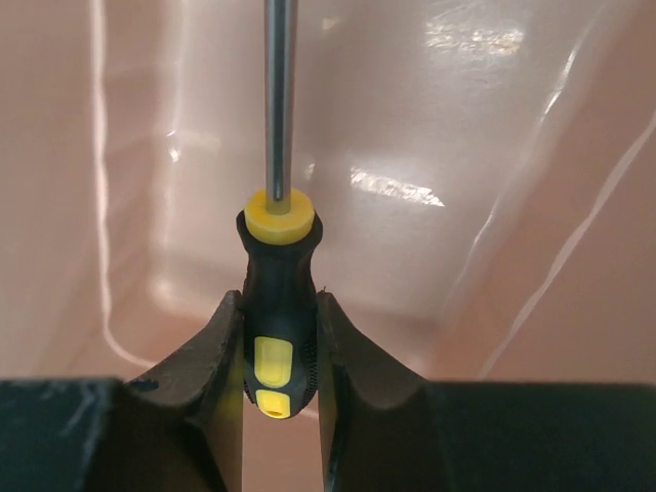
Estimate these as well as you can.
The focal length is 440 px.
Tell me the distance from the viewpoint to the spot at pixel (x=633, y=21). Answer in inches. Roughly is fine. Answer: 7 inches
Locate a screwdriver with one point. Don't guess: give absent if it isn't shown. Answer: (x=279, y=257)
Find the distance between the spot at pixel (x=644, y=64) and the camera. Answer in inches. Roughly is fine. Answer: 6 inches
